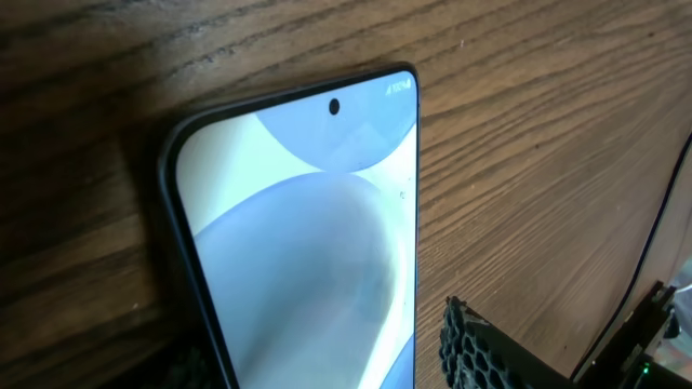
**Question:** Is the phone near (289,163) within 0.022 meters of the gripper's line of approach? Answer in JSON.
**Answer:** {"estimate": false}

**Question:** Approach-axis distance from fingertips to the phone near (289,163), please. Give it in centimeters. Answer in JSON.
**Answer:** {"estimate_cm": 0.6}

